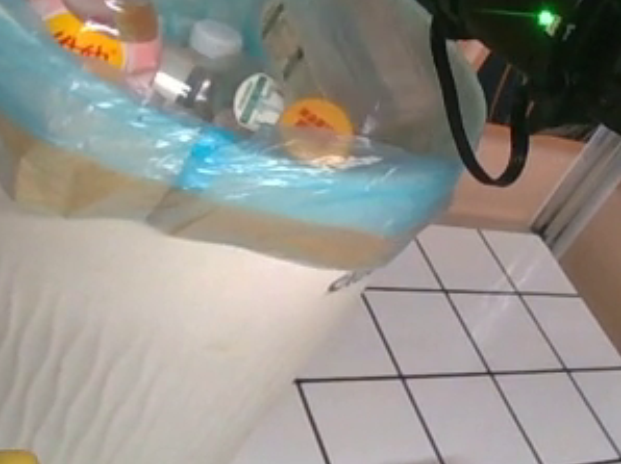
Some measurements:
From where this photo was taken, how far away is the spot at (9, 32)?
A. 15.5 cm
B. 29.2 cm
B. 29.2 cm
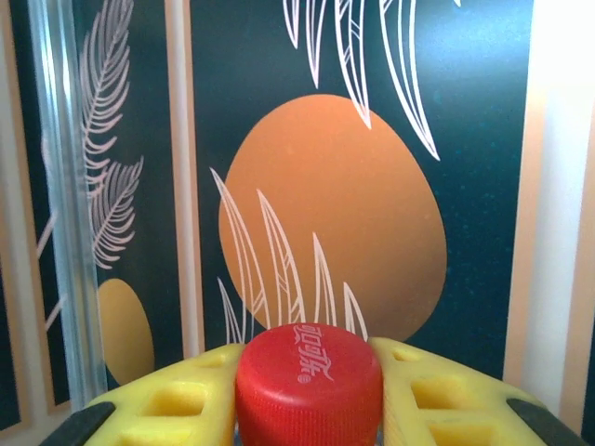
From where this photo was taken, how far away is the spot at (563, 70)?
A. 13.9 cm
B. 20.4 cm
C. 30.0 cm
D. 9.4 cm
B. 20.4 cm
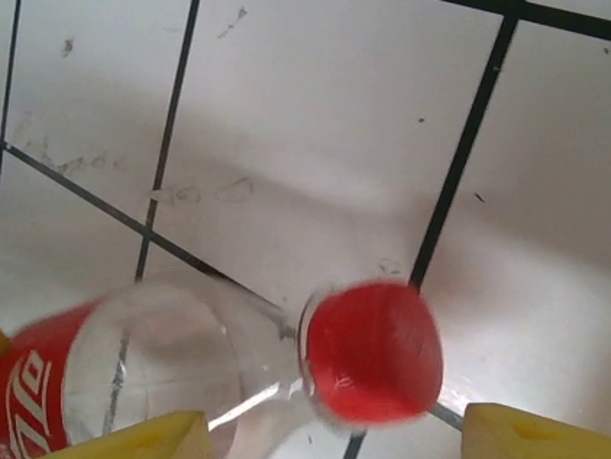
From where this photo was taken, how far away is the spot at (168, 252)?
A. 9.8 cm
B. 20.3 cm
B. 20.3 cm
